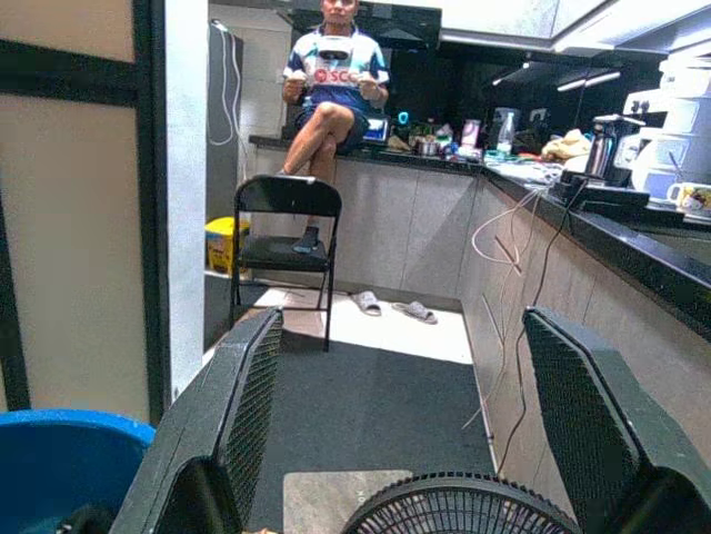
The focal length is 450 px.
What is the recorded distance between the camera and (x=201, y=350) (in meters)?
1.26

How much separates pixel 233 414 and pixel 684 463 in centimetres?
6.9

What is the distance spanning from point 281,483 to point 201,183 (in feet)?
2.51

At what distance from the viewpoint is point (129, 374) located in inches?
39.94

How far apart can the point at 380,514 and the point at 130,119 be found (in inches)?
33.11

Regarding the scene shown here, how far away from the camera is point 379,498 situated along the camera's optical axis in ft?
1.52

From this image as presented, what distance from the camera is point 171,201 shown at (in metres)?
1.01

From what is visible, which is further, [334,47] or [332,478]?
[334,47]

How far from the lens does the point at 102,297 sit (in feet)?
3.00

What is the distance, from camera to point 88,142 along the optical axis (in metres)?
0.83

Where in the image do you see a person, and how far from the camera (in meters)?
[330, 78], 1.773 meters

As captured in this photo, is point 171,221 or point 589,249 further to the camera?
point 171,221

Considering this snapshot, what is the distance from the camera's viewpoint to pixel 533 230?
1.14 meters

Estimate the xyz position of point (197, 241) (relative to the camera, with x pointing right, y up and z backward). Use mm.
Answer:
(-416, 46, -1144)

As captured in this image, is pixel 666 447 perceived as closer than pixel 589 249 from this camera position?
Yes

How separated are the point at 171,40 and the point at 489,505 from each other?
1.00 metres

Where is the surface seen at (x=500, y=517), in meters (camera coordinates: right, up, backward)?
(0.145, -0.265, -0.455)

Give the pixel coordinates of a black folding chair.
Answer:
[278, 198]

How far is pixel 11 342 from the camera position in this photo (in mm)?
786
